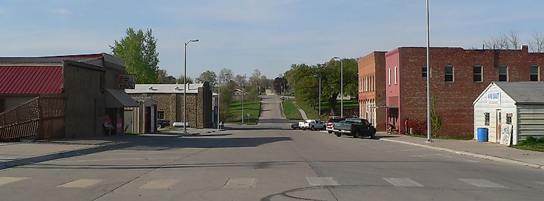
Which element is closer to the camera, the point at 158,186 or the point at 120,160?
the point at 158,186

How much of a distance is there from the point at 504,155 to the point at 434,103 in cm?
2364

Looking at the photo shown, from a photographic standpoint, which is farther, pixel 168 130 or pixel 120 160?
pixel 168 130

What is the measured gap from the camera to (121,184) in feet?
46.8

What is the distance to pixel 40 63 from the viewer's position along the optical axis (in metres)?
35.3

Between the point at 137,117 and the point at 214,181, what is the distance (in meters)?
38.6

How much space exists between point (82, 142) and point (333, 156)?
13.5 meters

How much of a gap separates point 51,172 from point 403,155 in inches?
591

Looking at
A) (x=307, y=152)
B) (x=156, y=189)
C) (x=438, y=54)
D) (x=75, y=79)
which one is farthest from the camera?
(x=438, y=54)

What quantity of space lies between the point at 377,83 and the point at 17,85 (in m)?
37.8

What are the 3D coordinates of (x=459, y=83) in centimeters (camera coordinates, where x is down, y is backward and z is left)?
(-155, -5294, -1672)

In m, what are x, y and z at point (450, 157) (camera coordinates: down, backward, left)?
(2.37, -24.81, -7.46)

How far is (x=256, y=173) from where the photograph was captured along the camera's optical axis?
16797 millimetres

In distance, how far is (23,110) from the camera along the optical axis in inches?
1191

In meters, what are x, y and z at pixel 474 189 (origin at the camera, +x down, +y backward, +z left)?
(2.01, -13.34, -4.55)

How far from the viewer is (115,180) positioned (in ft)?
49.9

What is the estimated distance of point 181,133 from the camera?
2126 inches

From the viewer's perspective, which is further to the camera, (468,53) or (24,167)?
(468,53)

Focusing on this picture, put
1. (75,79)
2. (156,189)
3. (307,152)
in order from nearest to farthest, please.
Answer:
(156,189) → (307,152) → (75,79)

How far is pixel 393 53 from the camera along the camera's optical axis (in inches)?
2164

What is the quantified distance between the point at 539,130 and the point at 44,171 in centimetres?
2432

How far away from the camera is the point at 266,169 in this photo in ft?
58.3

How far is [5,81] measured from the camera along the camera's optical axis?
33781 millimetres
